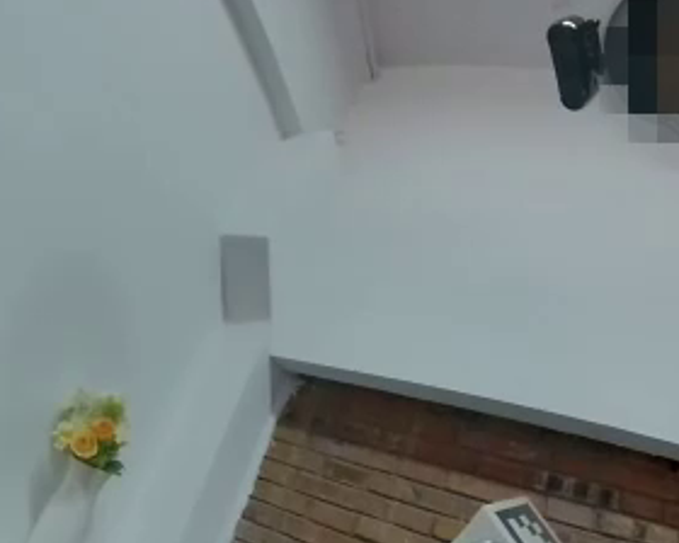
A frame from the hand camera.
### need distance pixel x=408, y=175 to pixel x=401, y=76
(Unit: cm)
83.0

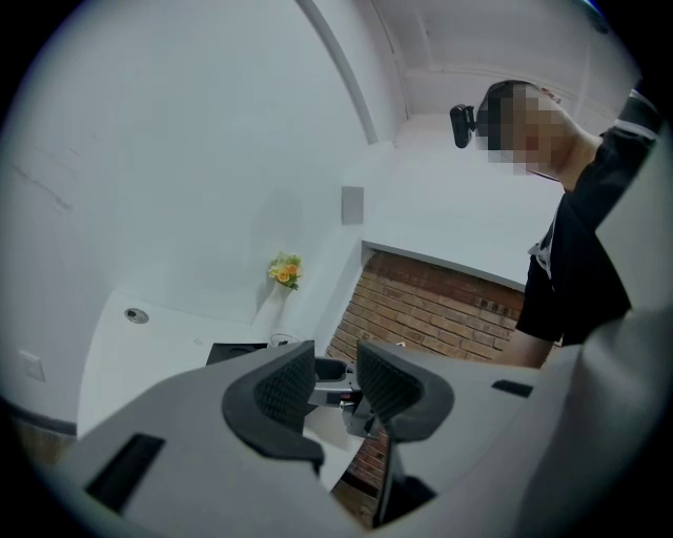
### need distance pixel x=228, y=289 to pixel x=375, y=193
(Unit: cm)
90.5

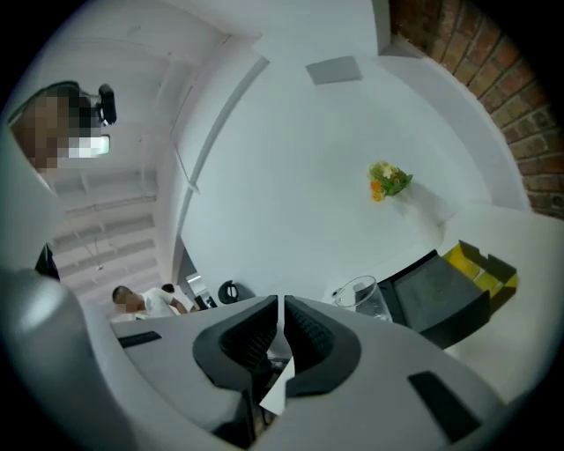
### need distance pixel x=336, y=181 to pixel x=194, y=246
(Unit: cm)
168.8

